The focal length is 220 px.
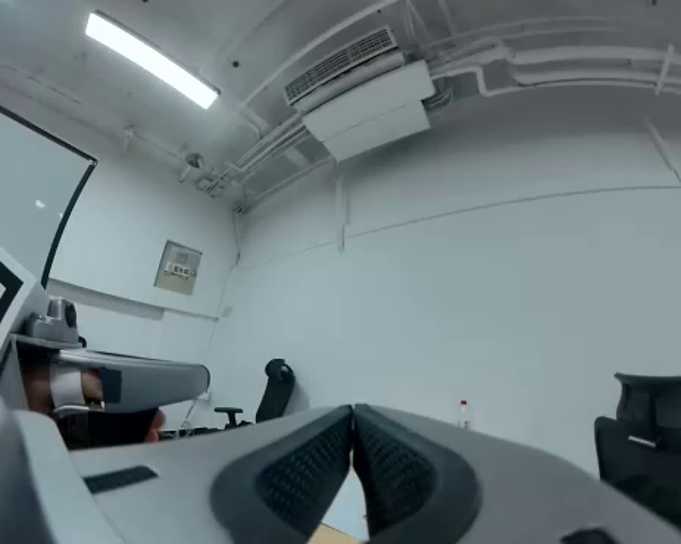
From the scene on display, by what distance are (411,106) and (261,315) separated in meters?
2.20

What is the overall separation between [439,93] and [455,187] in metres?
0.69

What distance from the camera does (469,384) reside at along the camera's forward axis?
38.51 inches

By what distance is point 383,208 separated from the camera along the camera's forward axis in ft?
5.64

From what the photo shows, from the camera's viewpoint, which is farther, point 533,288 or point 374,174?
point 374,174

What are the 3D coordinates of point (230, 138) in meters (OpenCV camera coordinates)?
(-1.143, -1.387, 2.036)

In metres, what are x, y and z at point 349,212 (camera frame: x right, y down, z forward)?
(0.074, -0.523, 1.922)

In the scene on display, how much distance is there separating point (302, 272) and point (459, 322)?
1.35 metres

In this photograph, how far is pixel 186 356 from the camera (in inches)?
82.78

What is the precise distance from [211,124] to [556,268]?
9.613 ft

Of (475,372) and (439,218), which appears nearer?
(475,372)

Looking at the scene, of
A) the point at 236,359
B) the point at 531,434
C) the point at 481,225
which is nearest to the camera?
the point at 531,434

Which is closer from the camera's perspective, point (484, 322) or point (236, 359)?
point (484, 322)

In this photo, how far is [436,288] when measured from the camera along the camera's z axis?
4.147 feet

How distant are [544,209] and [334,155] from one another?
5.348 ft

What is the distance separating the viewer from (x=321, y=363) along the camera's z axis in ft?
5.10

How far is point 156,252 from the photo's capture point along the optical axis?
6.749ft

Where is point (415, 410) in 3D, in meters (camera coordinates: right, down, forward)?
(0.427, 0.798, 1.086)

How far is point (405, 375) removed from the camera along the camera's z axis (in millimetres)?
1196

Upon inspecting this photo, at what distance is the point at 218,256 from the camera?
261.1 centimetres

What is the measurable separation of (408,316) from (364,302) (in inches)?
13.37

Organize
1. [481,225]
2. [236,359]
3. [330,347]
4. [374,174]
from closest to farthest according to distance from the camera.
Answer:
[481,225]
[330,347]
[374,174]
[236,359]

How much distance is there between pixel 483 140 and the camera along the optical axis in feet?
4.57
